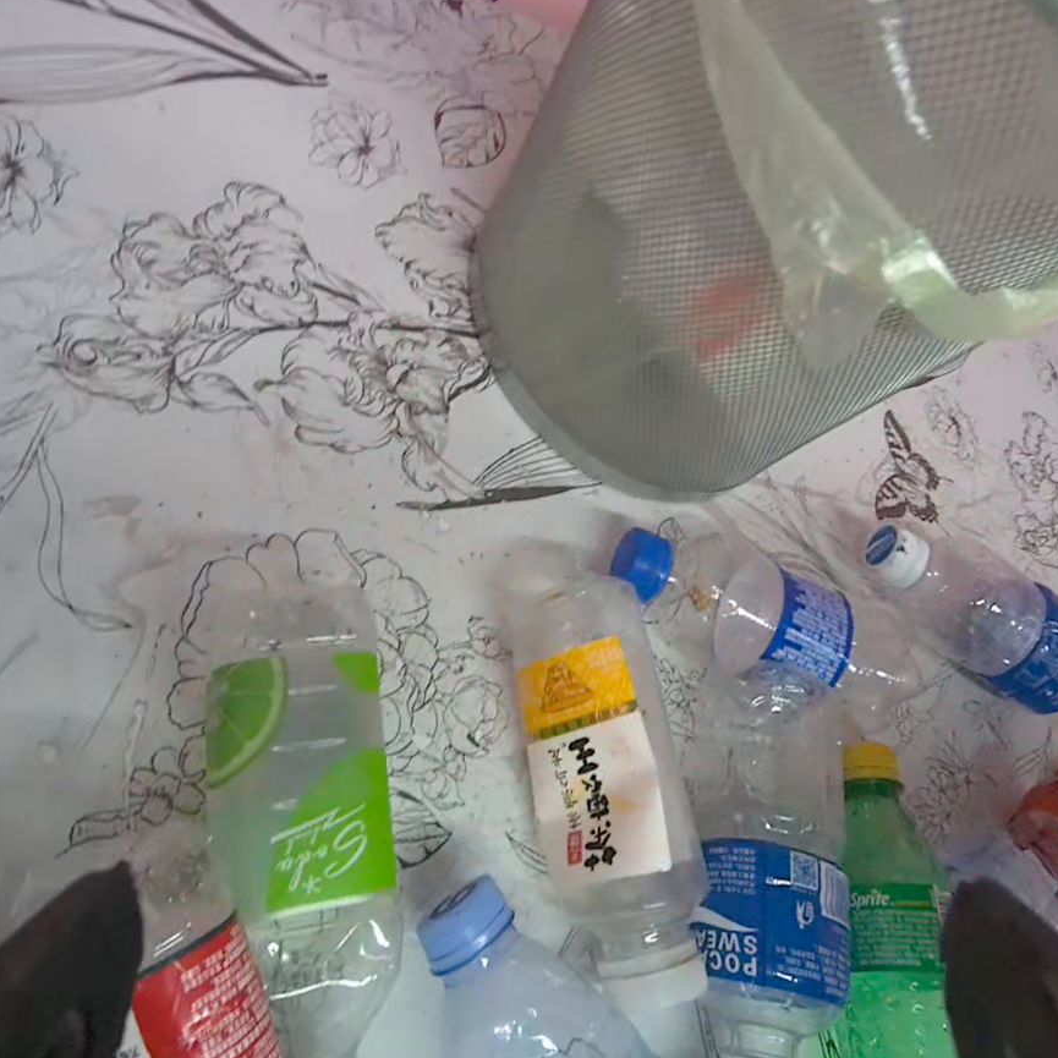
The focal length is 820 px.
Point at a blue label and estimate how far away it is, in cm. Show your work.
Pixel: (773, 938)
Edge pixels: (705, 911), (849, 929)
Size in pixels = sqrt((849 - 705)^2 + (929 - 911)^2) = 145 px
Real size: about 5.6 cm
Depth = focal length * real size / size in pixels = 820 * 5.6 / 145 = 31.7 cm
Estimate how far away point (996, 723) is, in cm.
50.1
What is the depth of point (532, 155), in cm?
38.6
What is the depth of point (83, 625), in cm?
30.6
